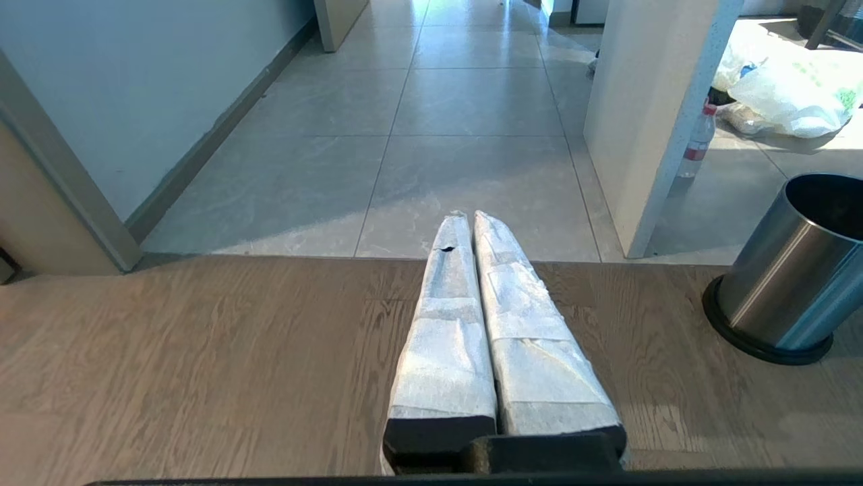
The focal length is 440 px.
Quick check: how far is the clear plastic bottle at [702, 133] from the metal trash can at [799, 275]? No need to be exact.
approx. 619 millimetres
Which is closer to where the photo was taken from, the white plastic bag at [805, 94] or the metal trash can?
the metal trash can
